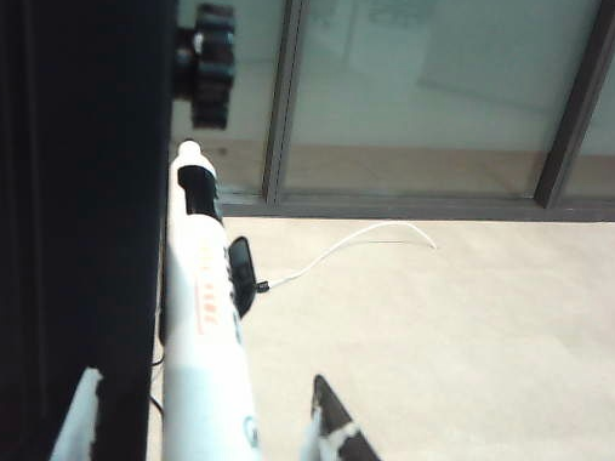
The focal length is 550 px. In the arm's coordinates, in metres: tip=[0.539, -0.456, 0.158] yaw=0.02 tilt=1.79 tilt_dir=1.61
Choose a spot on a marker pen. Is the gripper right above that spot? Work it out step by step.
Marker pen: at (208, 328)
Spot straight below the gripper: (207, 382)
Gap right in the image ≈ -0.002 m
Gap up in the image ≈ 0.006 m
Image right, in the arm's axes = (cos(yaw), sin(yaw)) = (cos(0.02), sin(0.02)) = (1.000, 0.020)
Image up, in the arm's axes = (-sin(yaw), cos(yaw)) = (-0.020, 1.000)
Move = gap right · image right + gap up · image up = -0.002 · (1.000, 0.020) + 0.006 · (-0.020, 1.000) = (-0.002, 0.006) m
Target = tip + move = (0.539, -0.456) + (-0.002, 0.006) = (0.537, -0.450) m
Distance to move = √((-0.002)² + 0.006²) = 0.006 m
Lined up (within 0.02 m)? 0.006 < 0.02, so yes
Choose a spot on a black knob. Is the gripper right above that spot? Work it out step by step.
Black knob: at (203, 66)
Spot straight below the gripper: (207, 382)
Gap right in the image ≈ -0.008 m
Gap up in the image ≈ 0.014 m
Image right, in the arm's axes = (cos(yaw), sin(yaw)) = (cos(0.02), sin(0.02)) = (1.000, 0.020)
Image up, in the arm's axes = (-sin(yaw), cos(yaw)) = (-0.020, 1.000)
Move = gap right · image right + gap up · image up = -0.008 · (1.000, 0.020) + 0.014 · (-0.020, 1.000) = (-0.008, 0.014) m
Target = tip + move = (0.539, -0.456) + (-0.008, 0.014) = (0.531, -0.442) m
Distance to move = √((-0.008)² + 0.014²) = 0.016 m
Lined up (within 0.02 m)? 0.016 < 0.02, so yes
